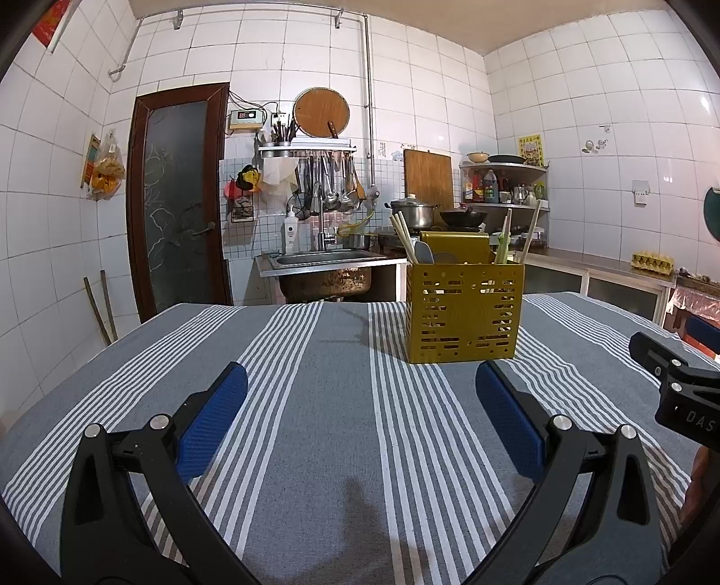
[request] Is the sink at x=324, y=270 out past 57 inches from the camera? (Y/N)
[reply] N
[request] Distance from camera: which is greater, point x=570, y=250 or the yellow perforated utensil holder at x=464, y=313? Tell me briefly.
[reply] The more distant is point x=570, y=250.
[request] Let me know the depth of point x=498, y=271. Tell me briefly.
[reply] Roughly 12.3 inches from the viewpoint.
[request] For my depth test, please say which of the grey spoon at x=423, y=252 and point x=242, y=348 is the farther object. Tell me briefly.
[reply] That's point x=242, y=348.
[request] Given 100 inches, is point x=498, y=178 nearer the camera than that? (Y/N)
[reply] Y
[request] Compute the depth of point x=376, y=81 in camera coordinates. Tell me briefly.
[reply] Roughly 62.3 inches.
